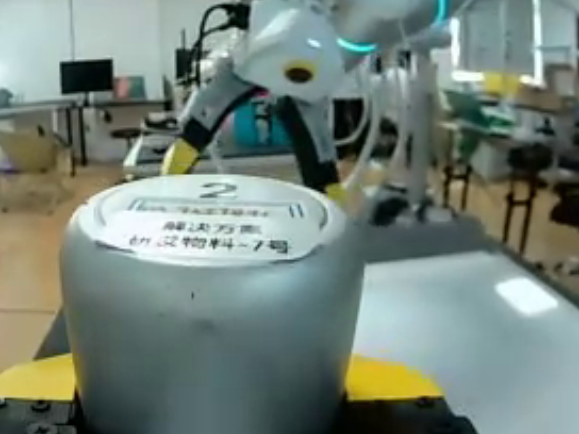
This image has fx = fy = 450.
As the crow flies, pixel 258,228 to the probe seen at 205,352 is 2 cm.
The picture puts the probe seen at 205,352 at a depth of 6 cm.
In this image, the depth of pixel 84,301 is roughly 7 cm.
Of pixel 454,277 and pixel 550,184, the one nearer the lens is pixel 454,277.
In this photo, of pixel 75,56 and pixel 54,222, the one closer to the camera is pixel 54,222.
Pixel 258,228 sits 7 cm from the camera.
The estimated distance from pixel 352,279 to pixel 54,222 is 338 cm.
